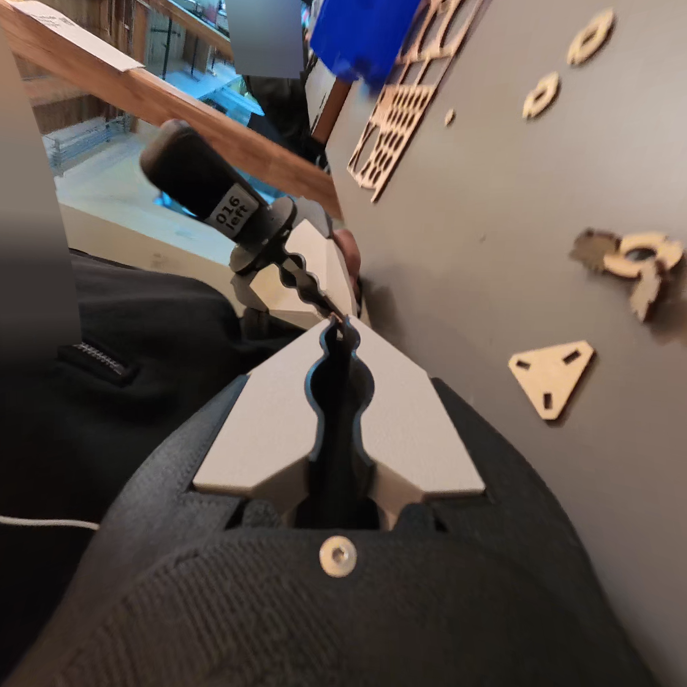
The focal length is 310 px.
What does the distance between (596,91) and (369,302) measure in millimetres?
175

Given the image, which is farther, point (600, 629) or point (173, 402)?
point (173, 402)

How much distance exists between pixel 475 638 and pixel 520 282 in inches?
5.27

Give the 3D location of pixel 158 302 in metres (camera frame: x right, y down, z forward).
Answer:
(-0.152, -0.034, 0.248)

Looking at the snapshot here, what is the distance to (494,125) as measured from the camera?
7.38 inches

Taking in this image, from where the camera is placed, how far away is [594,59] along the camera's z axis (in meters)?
0.139

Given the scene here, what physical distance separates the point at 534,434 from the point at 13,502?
0.749 feet

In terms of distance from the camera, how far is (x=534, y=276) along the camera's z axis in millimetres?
134

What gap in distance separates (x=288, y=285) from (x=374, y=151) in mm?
256

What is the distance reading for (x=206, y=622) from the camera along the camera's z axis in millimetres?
43

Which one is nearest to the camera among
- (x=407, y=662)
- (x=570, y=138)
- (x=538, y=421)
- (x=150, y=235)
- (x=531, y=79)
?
(x=407, y=662)

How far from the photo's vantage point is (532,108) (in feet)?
0.524

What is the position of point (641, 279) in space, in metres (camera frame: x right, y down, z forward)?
(0.089, -0.019, 0.092)

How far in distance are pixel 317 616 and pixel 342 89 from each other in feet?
2.657

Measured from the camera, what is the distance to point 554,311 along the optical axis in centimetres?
12.2

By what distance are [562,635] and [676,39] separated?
0.187m

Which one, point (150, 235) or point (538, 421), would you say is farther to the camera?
point (150, 235)

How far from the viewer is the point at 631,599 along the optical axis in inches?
3.21

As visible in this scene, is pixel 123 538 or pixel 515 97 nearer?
pixel 123 538

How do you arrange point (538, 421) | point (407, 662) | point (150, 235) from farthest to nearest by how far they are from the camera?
point (150, 235)
point (538, 421)
point (407, 662)

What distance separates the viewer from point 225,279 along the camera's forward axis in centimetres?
411.0

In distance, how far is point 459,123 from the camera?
0.223 m

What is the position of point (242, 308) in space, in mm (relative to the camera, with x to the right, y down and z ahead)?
(-1390, -487, 4160)
